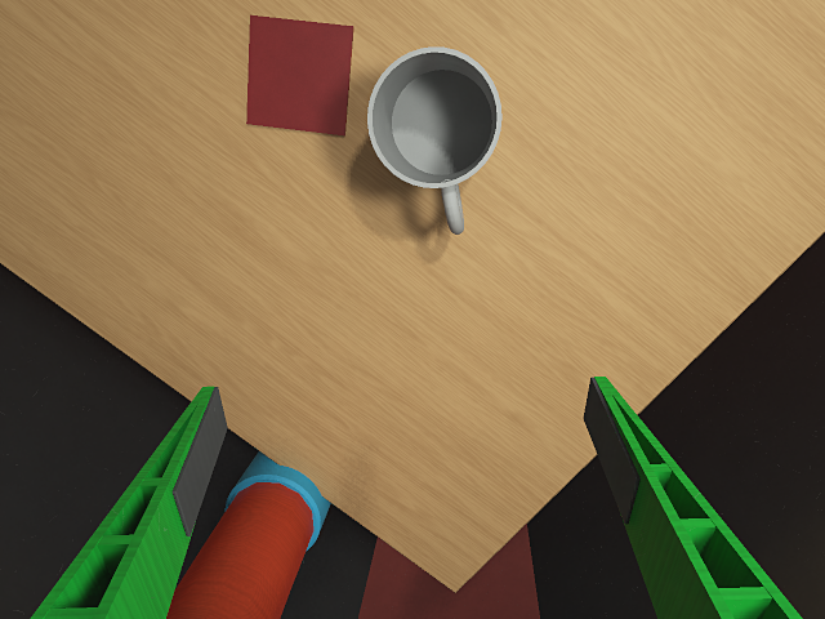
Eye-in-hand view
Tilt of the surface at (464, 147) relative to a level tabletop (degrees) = 0
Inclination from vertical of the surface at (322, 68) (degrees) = 90
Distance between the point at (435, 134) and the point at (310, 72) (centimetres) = 11
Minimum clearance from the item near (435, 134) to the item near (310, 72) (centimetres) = 3
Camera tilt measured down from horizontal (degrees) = 73
